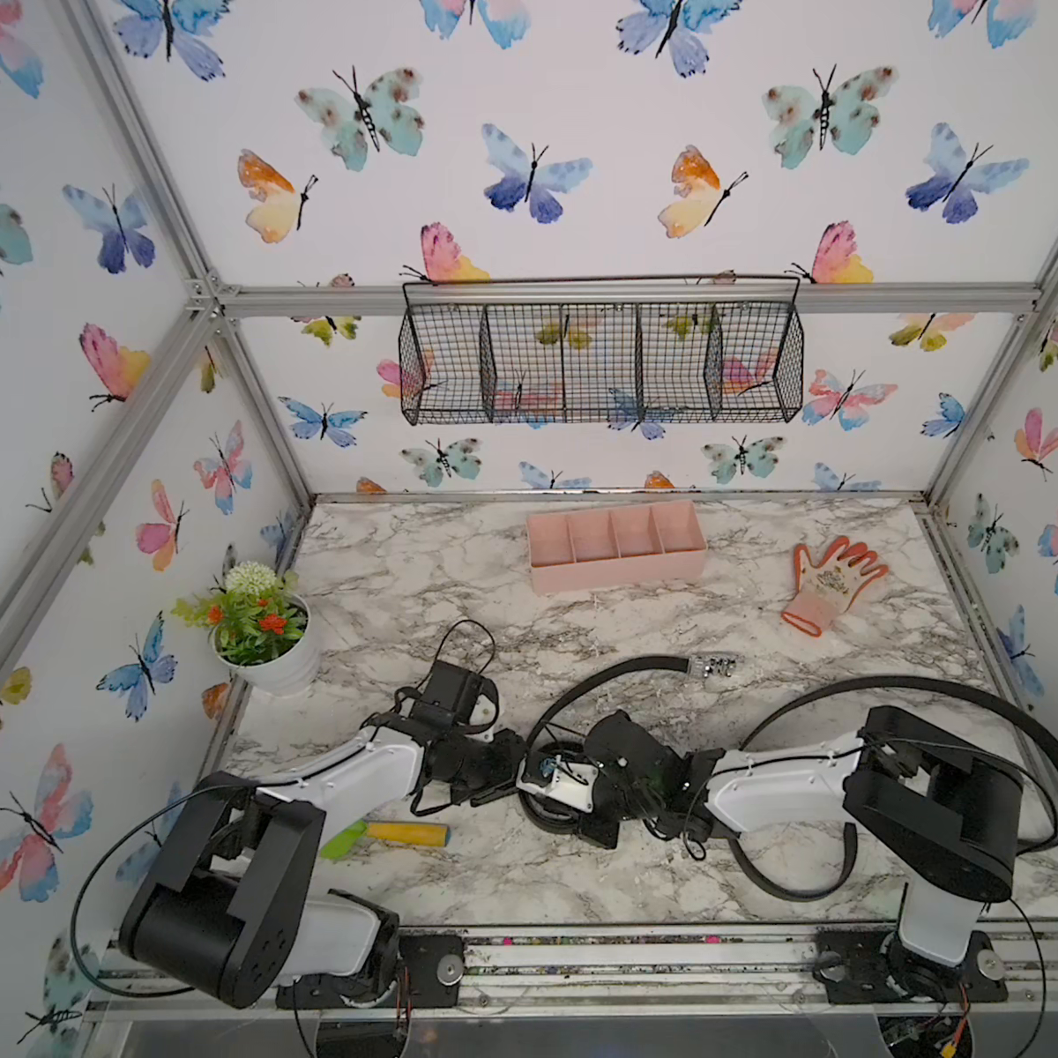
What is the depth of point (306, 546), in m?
1.165
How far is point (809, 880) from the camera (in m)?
0.821
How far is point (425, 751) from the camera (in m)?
0.642
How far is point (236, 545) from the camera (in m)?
1.065
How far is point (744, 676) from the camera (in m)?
1.001
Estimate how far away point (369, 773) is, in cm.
56.3
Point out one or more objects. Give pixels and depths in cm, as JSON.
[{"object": "red and white work glove", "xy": [824, 589], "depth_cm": 108.9}, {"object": "aluminium front rail", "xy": [497, 959], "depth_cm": 76.5}, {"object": "pink divided storage box", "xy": [625, 543], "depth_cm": 116.5}, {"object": "white flower pot with plant", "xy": [257, 617], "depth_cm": 87.0}]
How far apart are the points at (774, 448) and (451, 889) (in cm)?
88.1
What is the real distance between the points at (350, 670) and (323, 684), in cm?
4.3
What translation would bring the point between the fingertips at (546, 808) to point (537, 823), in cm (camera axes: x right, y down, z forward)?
-1.0, 1.4, -1.1
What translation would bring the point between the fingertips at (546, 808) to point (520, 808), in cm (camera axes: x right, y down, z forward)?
-3.4, 0.4, 1.5
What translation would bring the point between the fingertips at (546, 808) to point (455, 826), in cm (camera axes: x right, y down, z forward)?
-11.8, 2.7, 1.0
